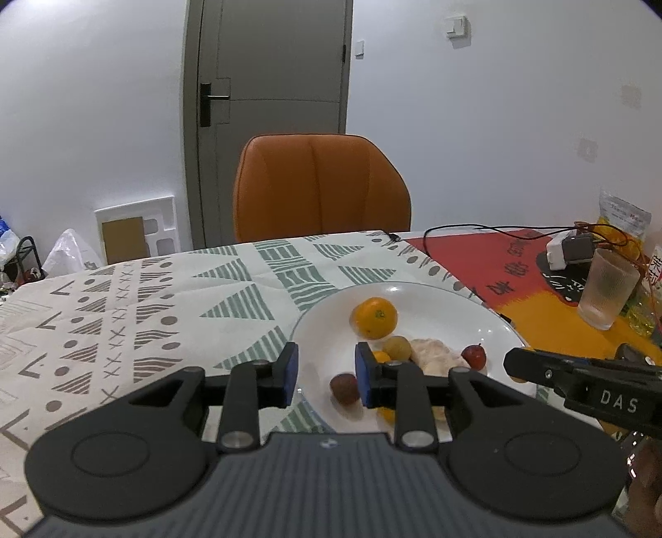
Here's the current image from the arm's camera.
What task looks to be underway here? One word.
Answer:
Grasping
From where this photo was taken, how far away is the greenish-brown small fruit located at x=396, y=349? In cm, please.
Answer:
Maybe 24.4 centimetres.
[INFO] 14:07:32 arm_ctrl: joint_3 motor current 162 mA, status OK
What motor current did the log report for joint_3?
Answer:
162 mA
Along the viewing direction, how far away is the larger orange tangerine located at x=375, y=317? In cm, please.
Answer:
The depth is 26.8 centimetres.
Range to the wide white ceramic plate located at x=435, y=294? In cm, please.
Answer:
30.2 centimetres.
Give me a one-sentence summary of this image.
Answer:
A black gripper faces a table with a patterned cloth and a white plate of small round items, with a brown chair and a grey door behind.
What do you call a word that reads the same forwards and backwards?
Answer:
It's called a palindrome.
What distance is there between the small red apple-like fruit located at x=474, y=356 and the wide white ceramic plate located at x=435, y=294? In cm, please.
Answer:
I get 8.3 centimetres.
